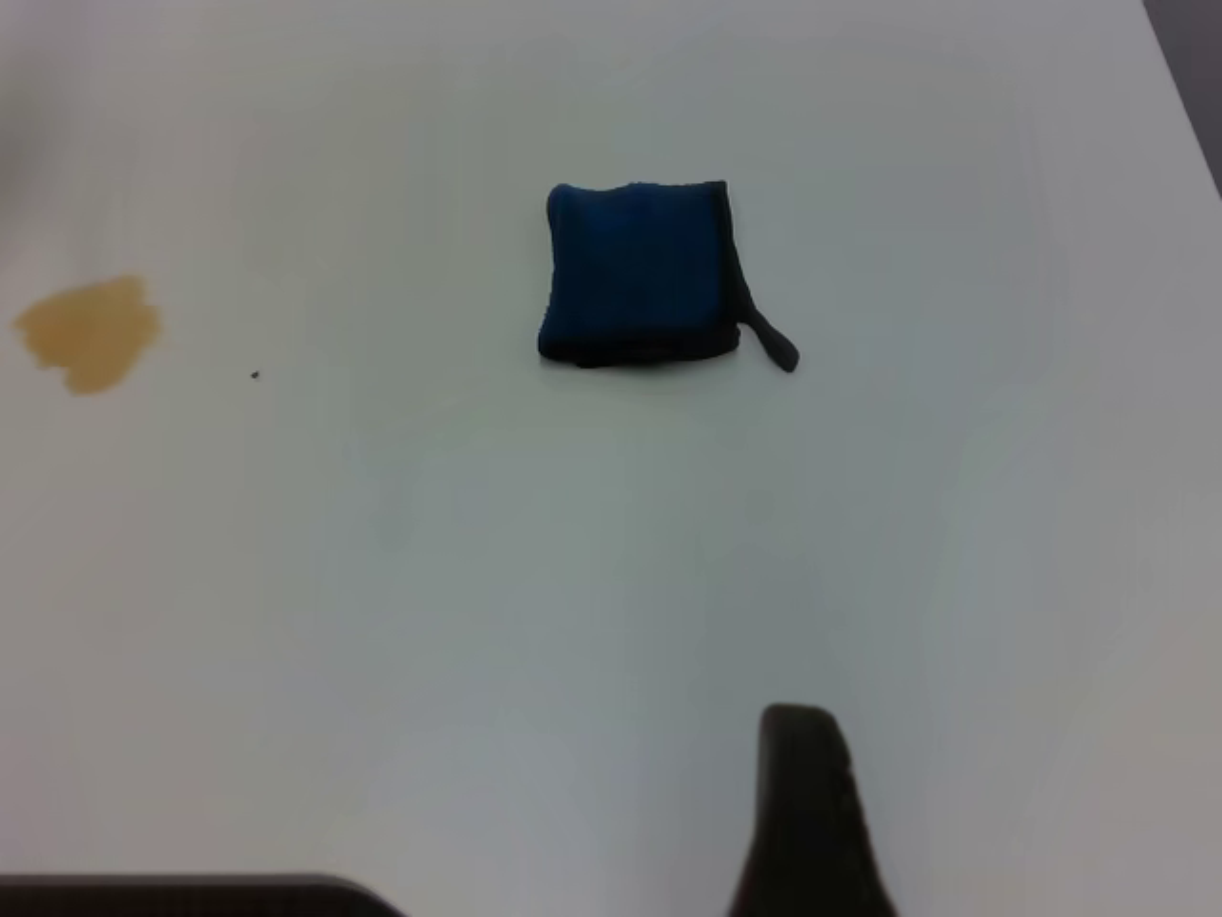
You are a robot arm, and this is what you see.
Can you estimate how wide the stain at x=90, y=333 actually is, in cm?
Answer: 6.1
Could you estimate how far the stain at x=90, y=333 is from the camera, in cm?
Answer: 60.1
